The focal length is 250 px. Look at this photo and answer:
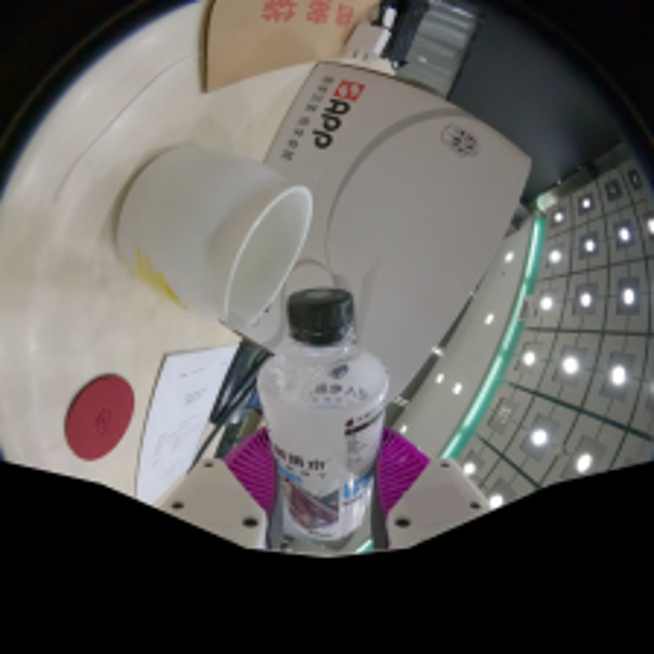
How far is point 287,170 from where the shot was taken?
19.1cm

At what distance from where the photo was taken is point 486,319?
11.824 ft

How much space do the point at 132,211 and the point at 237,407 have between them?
0.45 meters

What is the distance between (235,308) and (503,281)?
4529 millimetres

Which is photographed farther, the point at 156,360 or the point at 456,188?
the point at 156,360

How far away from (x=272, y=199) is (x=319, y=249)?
0.13m

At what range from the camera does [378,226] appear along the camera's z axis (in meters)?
0.19

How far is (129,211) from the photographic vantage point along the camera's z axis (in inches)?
3.24

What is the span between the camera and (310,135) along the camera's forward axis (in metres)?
0.17

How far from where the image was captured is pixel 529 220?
302.2cm

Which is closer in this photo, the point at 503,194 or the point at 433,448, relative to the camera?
the point at 503,194

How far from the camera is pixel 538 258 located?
2.64 metres

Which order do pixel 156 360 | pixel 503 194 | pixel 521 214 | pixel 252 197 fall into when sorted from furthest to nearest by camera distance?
pixel 521 214, pixel 156 360, pixel 503 194, pixel 252 197

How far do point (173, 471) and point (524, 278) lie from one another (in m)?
4.17

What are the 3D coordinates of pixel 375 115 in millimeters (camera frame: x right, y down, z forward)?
(38, -173, 152)

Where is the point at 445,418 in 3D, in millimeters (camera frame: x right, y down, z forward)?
(1788, 1430, 3435)

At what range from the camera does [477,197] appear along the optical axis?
157 millimetres
